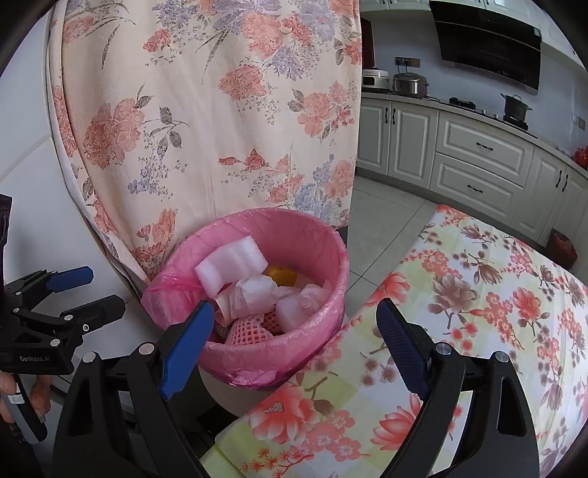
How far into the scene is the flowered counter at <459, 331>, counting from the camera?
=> 0.225m
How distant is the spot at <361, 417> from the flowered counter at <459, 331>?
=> 0.169m
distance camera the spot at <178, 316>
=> 0.240m
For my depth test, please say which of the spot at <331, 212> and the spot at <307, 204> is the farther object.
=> The spot at <331, 212>
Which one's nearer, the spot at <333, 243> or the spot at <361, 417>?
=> The spot at <361, 417>
